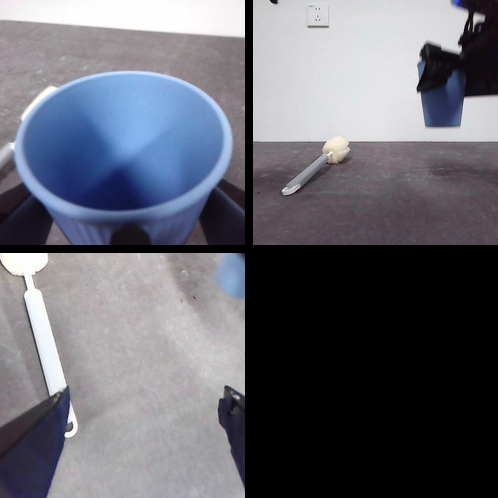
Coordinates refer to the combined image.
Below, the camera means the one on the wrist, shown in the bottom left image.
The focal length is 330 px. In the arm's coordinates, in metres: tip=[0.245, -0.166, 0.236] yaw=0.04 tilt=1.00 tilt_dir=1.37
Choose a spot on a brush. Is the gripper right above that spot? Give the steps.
Brush: pixel (41, 339)
Spot straight below the gripper: (65, 491)
Offset right in the image: about -0.046 m
Offset up in the image: about 0.142 m
Image right, in the arm's axes = (cos(yaw), sin(yaw)) = (cos(0.04), sin(0.04)) = (0.999, 0.040)
Image up, in the arm's axes = (-sin(yaw), cos(yaw)) = (-0.040, 0.999)
Move = offset right * image right + offset up * image up = -0.046 * (0.999, 0.040) + 0.142 * (-0.040, 0.999) = (-0.052, 0.140) m
Target = tip + move = (0.245, -0.166) + (-0.052, 0.140) = (0.193, -0.026) m
Length of the move = sqrt((-0.052)^2 + 0.140^2) = 0.149 m
Lined up (within 0.02 m)? 0.149 >= 0.02, so no
